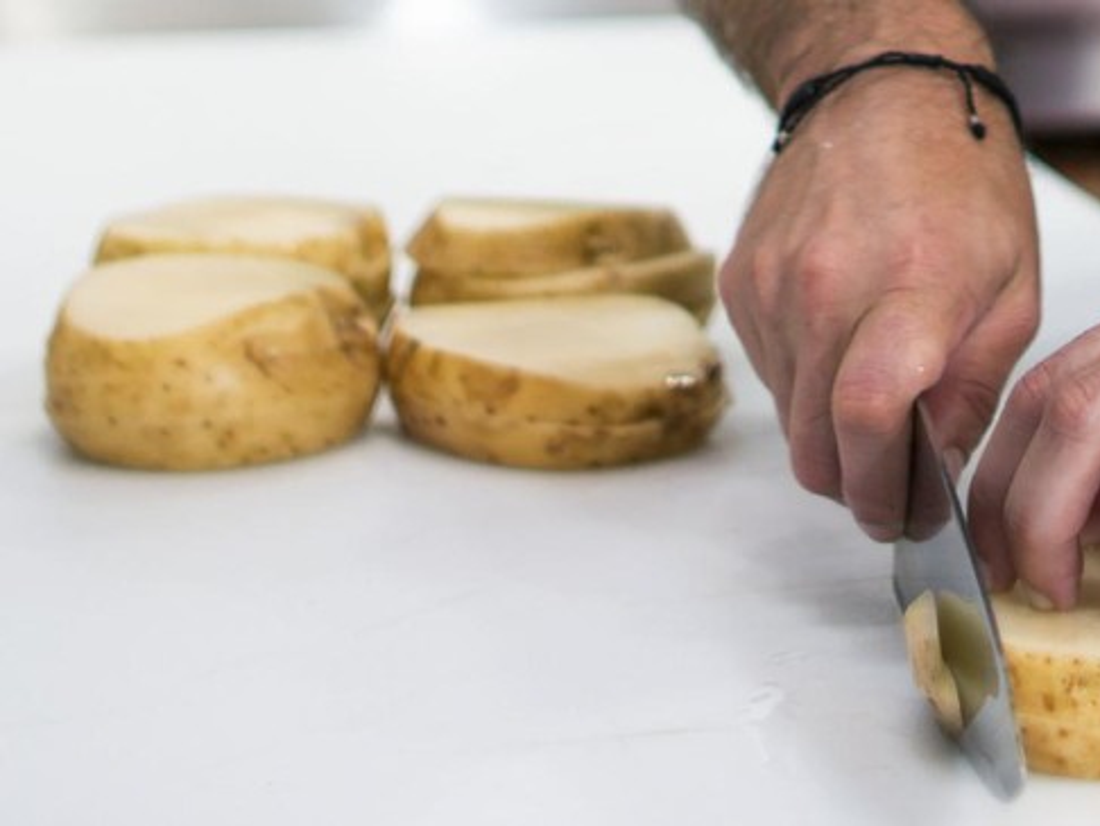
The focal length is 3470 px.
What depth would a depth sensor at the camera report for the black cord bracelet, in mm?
Its depth is about 1042 mm.
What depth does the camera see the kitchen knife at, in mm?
About 841 mm from the camera.
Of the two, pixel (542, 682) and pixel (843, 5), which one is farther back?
Pixel (843, 5) is further.
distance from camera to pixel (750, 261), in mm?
The depth is 982 mm.
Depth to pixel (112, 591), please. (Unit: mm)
Roughly 954 mm from the viewpoint.
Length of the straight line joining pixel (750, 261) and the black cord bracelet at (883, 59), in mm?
About 96 mm.
